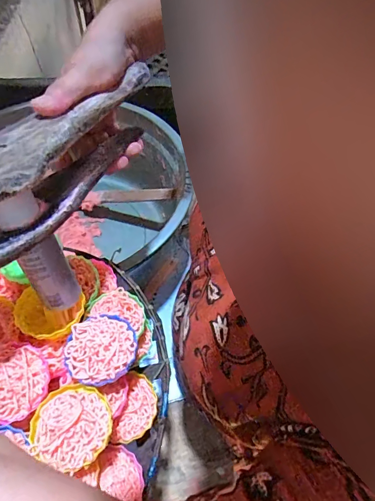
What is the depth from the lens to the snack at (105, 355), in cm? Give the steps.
Edge pixels: (63, 350), (137, 350)
Actual span across the view ≈ 6.2 cm
Apparent span = 137 − 63 = 74 px
Focal length ≈ 370 px
Depth = focal length × actual span / apparent span = 370 × 6.2 / 74 = 31.0 cm
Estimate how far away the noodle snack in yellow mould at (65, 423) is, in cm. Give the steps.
Edge pixels: (71, 384), (71, 474)
Actual span across the view ≈ 7.0 cm
Apparent span = 474 − 384 = 90 px
Depth = focal length × actual span / apparent span = 370 × 7.0 / 90 = 28.8 cm
